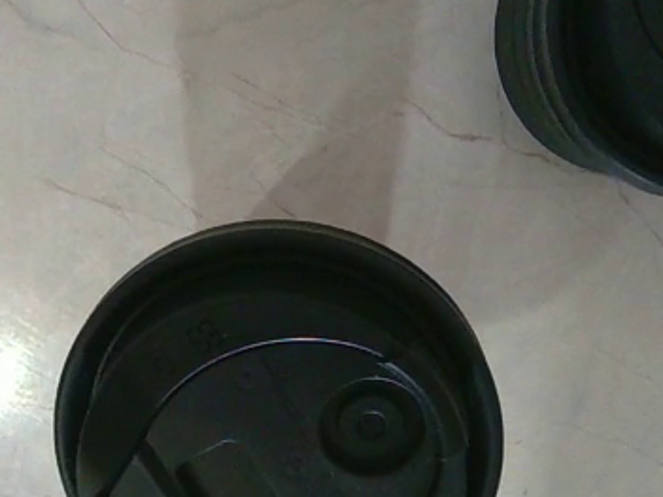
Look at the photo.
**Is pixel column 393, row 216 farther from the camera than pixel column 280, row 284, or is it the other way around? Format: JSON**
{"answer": "pixel column 393, row 216"}

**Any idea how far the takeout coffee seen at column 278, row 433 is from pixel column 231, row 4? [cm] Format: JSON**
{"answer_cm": 15.2}

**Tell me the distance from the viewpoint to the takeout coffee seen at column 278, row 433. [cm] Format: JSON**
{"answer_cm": 12.8}

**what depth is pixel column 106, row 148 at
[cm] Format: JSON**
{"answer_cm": 24.0}

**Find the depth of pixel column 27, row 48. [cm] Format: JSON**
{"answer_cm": 23.3}

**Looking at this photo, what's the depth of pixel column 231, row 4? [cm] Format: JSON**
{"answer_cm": 23.3}

